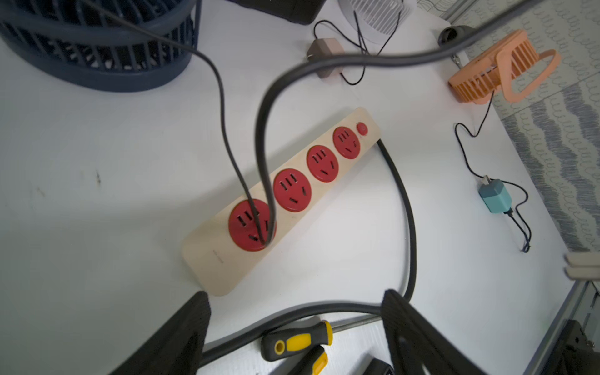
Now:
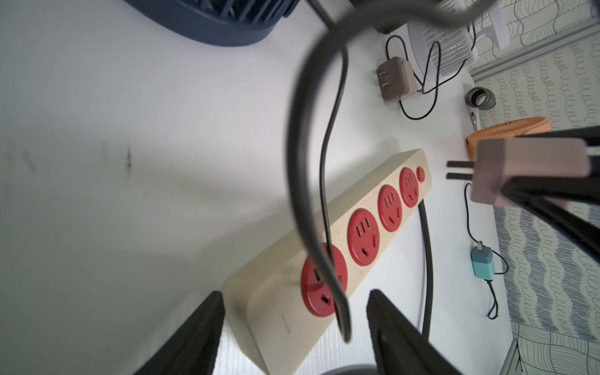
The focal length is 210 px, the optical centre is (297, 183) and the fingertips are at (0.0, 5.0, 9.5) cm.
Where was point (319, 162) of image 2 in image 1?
[258, 144]
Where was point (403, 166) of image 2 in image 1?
[337, 126]
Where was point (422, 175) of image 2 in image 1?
[364, 128]
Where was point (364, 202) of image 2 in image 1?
[290, 163]
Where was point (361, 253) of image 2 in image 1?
[290, 201]
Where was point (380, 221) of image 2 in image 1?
[310, 175]
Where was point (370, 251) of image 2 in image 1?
[300, 199]
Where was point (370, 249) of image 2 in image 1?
[300, 197]
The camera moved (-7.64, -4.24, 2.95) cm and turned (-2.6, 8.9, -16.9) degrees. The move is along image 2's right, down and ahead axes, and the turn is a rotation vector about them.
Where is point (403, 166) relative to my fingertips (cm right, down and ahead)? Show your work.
Same point in image 1: (337, 126)
Lens distortion: small
Corrected for the turn = (337, 126) rotated by (2.6, -8.9, 16.9) degrees = (321, 126)
Disparity in x = 321 - 403 = -82 px
Pixels from centre = 321 - 297 = 24 px
Depth = (focal length * move right - pixels from centre * move ahead) / disparity = (210 * (-7.64) - 24 * 2.95) / (-82) = (-1604.4 - 70.8) / (-82) = -1675.2 / (-82) = 20.4 cm
Right of the camera: about 10.4 cm
Down from the camera: about -1.5 cm
From the fingertips = (right, down, depth) - fingertips = (10.4, -1.5, 20.4) - (0.0, 5.0, 9.5) = (10.4, -6.5, 10.9) cm
Would closing now pinch that exact spot? no
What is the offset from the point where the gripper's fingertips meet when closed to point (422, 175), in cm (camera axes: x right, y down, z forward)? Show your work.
Same point in image 1: (364, 128)
Lens distortion: small
Corrected for the turn = (364, 128) rotated by (2.6, -8.9, 16.9) degrees = (344, 137)
Disparity in x = 344 - 422 = -78 px
Pixels from centre = 344 - 297 = 47 px
Depth = (focal length * move right - pixels from centre * move ahead) / disparity = (210 * (-7.64) - 47 * 2.95) / (-78) = (-1604.4 - 138.65) / (-78) = -1743.05 / (-78) = 22.3 cm
Right of the camera = (x - centre x) * depth / focal length = (422 - 297) * 22.3 / 210 = 13.3 cm
Down from the camera = (y - centre y) * depth / focal length = (175 - 183) * 22.3 / 210 = -0.8 cm
From the fingertips = (right, down, depth) - fingertips = (13.3, -0.8, 22.3) - (0.0, 5.0, 9.5) = (13.3, -5.8, 12.8) cm
Would closing now pinch that exact spot? no
